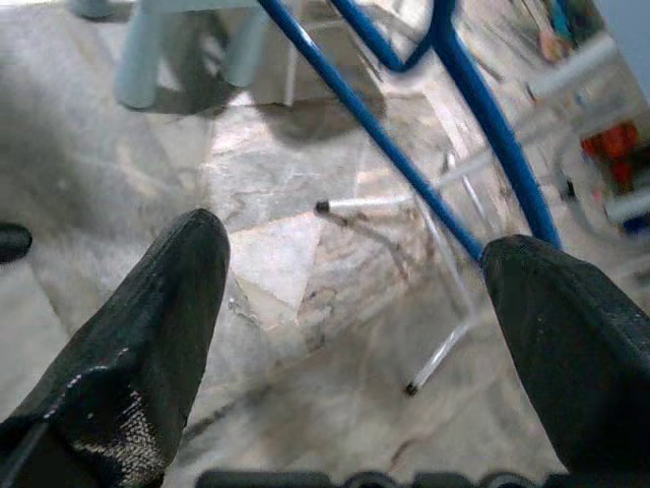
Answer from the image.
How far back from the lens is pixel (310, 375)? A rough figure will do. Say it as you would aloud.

Eighty-six centimetres.

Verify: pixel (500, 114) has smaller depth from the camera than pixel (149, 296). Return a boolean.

False

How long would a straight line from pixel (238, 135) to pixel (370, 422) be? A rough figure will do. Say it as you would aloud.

Seventy-one centimetres.

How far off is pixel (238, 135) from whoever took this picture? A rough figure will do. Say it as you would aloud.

Ninety-seven centimetres.

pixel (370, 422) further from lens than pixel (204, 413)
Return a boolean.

True

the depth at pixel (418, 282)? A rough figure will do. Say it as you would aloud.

One hundred ten centimetres.

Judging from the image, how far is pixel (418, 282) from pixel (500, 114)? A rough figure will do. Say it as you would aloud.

Ninety-six centimetres.

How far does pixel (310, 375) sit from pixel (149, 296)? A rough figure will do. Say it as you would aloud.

Eighty-five centimetres.

